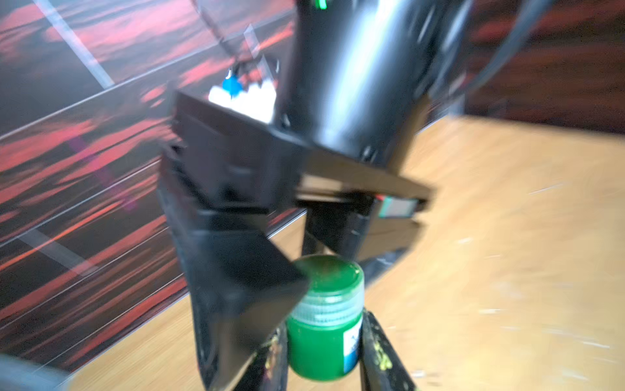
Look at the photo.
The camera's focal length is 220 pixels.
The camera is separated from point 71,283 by 0.39 meters.
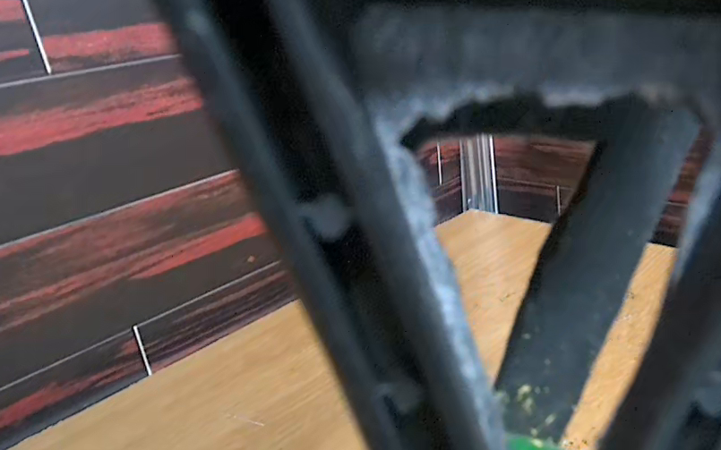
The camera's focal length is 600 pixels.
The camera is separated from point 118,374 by 0.62 meters.
